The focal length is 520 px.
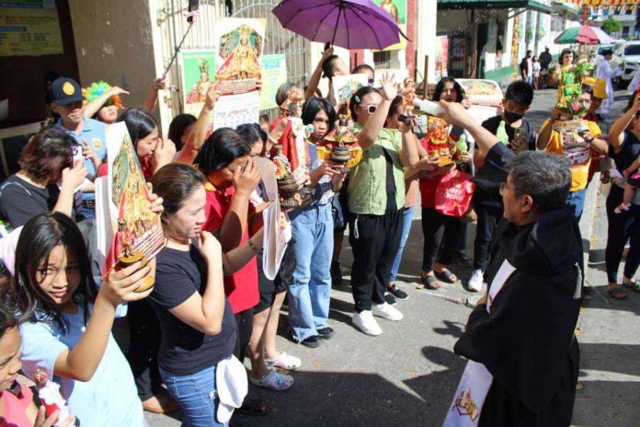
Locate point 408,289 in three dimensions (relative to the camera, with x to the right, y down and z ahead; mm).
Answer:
(875, 748, 5082)

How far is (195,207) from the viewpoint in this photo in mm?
2115

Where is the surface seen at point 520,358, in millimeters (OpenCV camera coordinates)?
(825, 595, 2117)

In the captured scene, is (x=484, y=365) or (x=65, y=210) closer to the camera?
(x=484, y=365)

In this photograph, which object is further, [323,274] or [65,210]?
[323,274]

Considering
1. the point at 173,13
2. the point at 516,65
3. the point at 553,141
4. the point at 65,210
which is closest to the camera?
the point at 65,210

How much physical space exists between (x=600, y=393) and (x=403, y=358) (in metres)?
1.34

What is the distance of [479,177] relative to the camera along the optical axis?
3029mm

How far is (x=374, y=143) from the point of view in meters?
4.00

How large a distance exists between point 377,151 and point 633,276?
2996 millimetres

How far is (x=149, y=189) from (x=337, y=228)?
125 inches

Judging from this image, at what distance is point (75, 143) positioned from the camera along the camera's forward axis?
124 inches

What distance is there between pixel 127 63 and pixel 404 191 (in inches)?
136

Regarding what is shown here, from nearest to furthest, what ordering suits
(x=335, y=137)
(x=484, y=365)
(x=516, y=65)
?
(x=484, y=365)
(x=335, y=137)
(x=516, y=65)

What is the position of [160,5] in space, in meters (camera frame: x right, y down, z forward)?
(-1.71, -2.22, 5.51)

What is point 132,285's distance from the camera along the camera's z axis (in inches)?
59.9

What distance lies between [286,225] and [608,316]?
3329 millimetres

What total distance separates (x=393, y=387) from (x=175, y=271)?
6.73 ft

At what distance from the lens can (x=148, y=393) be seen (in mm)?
3264

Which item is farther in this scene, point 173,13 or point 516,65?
point 516,65

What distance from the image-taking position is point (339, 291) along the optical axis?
197 inches

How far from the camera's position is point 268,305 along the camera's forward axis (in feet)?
10.8

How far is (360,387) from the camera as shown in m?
3.51
